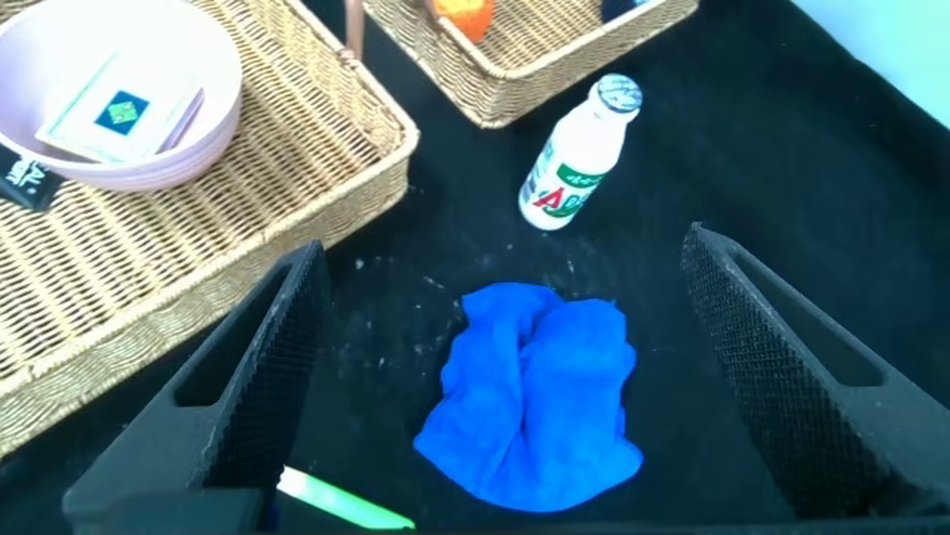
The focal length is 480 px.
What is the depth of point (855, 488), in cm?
7.3
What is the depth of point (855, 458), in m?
0.072
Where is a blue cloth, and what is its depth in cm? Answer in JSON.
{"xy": [523, 439], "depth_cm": 30.8}
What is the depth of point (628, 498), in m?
0.340
